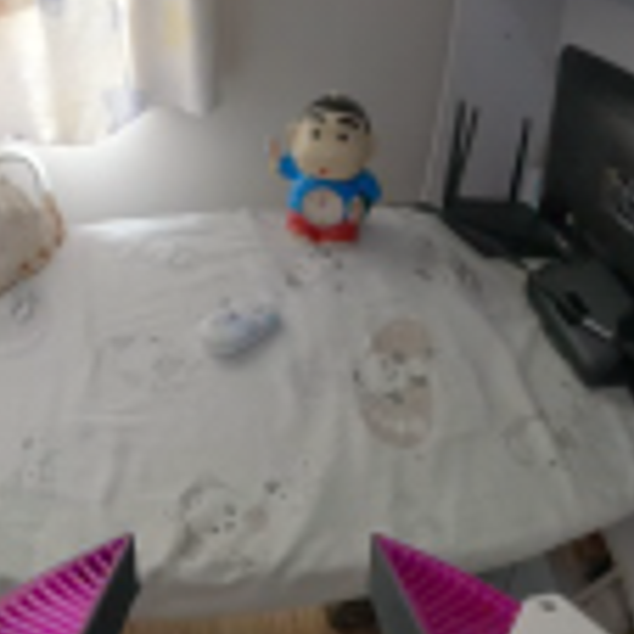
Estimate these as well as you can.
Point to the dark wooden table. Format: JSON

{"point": null}

